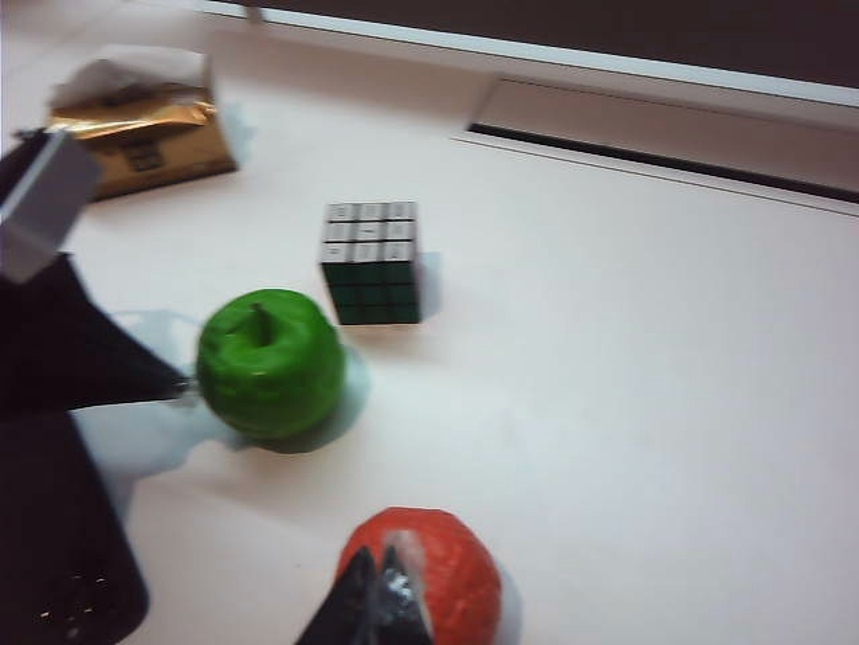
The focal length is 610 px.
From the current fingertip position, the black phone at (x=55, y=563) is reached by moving 18.6 cm to the left, 18.3 cm down and 13.2 cm forward.
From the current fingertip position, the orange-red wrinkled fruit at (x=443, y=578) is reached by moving 0.9 cm to the right, 12.5 cm down and 8.7 cm forward.
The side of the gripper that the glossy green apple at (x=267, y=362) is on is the left.
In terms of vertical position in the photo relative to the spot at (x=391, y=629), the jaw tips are further up.
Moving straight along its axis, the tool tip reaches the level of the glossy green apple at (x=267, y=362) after 18.7 cm.
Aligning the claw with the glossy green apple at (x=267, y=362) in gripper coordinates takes 8.0 cm to the left and 9.7 cm down.
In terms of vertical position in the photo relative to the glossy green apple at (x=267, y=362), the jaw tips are further down.
